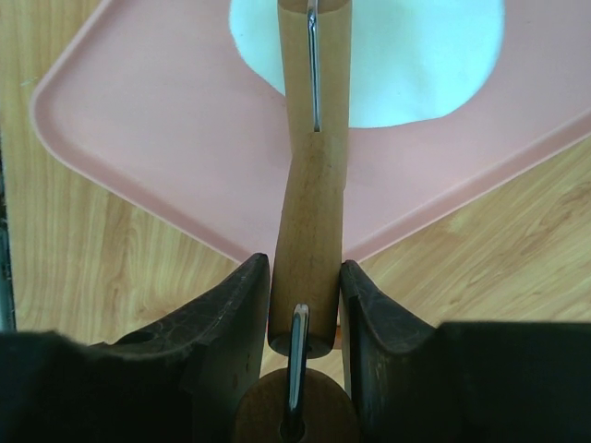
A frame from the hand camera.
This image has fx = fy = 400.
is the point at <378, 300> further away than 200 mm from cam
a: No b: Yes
a

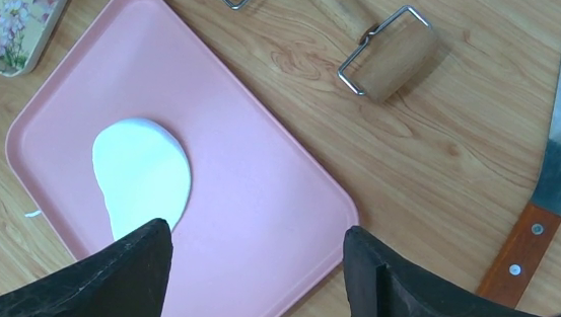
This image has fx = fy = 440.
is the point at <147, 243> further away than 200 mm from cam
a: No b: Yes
a

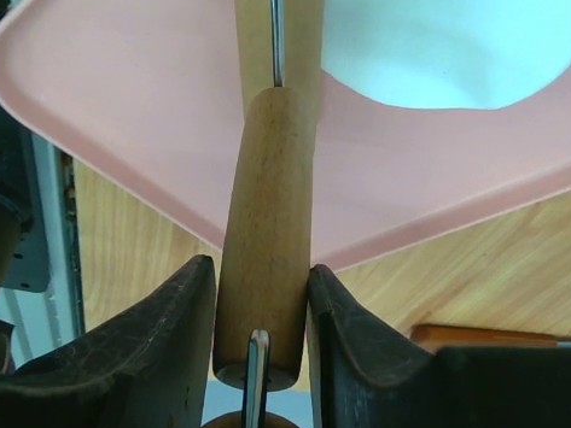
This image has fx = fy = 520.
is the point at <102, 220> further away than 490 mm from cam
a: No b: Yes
a

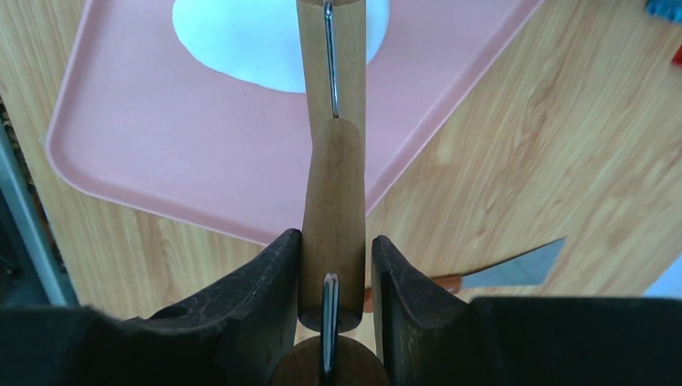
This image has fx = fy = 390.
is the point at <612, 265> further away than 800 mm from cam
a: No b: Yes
a

